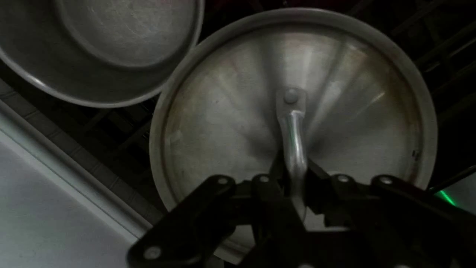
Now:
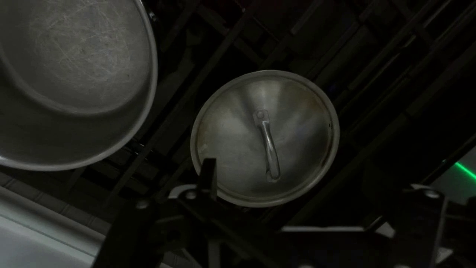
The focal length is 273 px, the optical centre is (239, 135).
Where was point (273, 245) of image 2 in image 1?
on the gripper
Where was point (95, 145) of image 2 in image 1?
[123, 93]
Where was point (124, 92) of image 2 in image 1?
[158, 52]
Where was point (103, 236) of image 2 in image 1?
[105, 187]
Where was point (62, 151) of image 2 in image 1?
[93, 91]
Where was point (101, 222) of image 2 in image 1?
[104, 173]
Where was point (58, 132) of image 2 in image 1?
[92, 75]
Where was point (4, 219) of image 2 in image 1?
[19, 147]
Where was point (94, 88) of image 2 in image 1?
[132, 43]
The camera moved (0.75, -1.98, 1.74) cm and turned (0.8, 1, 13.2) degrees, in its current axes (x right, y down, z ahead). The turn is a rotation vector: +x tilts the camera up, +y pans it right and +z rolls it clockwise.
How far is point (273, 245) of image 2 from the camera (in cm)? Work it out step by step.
Same point in image 1: it moves with the camera, so can't triangulate
Depth by eye ≈ 7.8 cm
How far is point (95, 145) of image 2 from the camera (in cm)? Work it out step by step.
Same point in image 1: (123, 93)
Lens distortion: small
Without the rotation = (123, 93) rotated by (-0.8, -1, -13.2) degrees = (111, 125)
Disparity in y = 125 − 145 = -20 px
Pixels from centre = 125 − 135 = -10 px
Depth = (focal length × move down − pixels from centre × move ahead) ÷ disparity = (273 × (-1.98) − (-10) × 1.74) ÷ (-20) = (-540.54 − (-17.4)) ÷ (-20) = -523.14 ÷ (-20) = 26.2 cm
